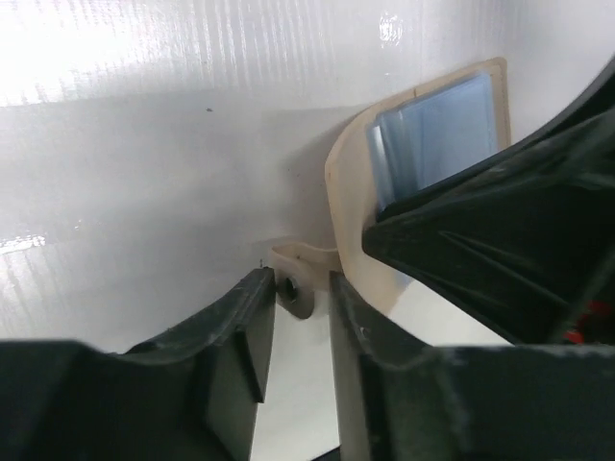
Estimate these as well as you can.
Prompt: How far is point (x=462, y=427) from me, looking through this camera? Measure in mm. Just the number.
Response: 27

Prompt: How far is point (x=188, y=55) from me, looking through this camera? Measure in mm. Just the number.
Response: 139

Prompt: How far is point (x=468, y=242) from me, looking through this camera? Measure in mm. Just the number.
Response: 136

Prompt: How far is point (x=149, y=19) from me, looking through this camera? Measure in mm. Just the number.
Response: 131

Prompt: How far is point (x=224, y=52) from me, looking through this camera? Measure in mm. Just the number.
Response: 143

Prompt: How far is point (x=286, y=346) from me, looking through this camera? Measure in mm. Just the number.
Response: 193

